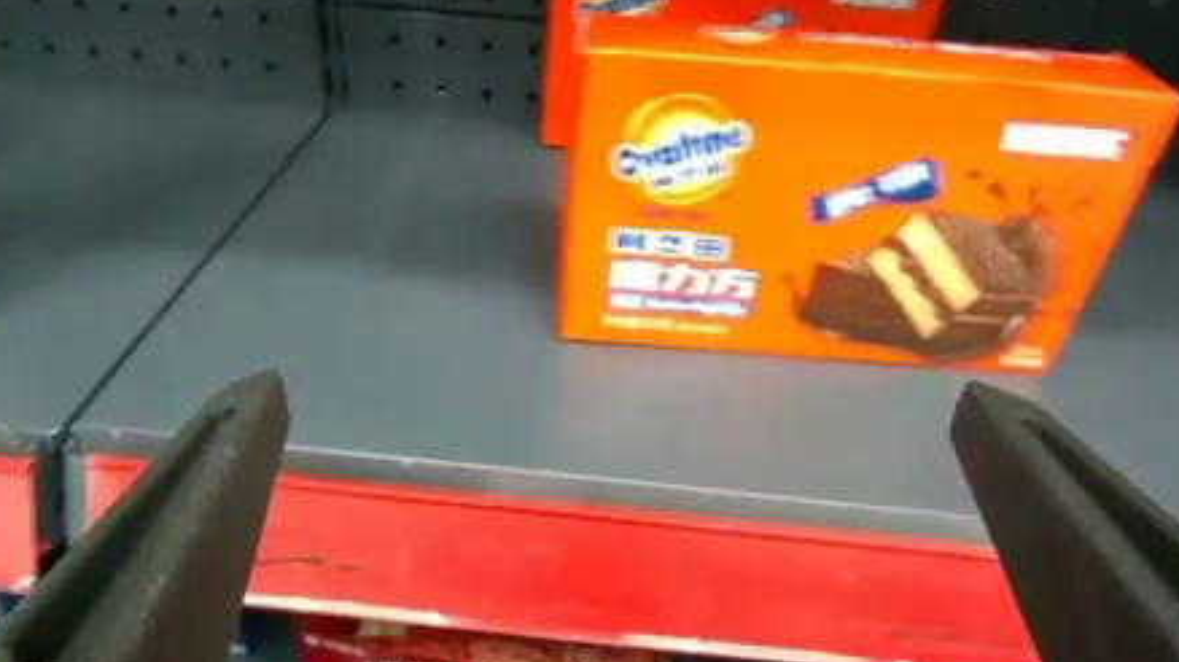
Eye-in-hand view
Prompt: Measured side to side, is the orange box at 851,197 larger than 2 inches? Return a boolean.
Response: true

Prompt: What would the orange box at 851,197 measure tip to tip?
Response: roughly 6.7 inches

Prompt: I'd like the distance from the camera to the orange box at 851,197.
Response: roughly 10.7 inches

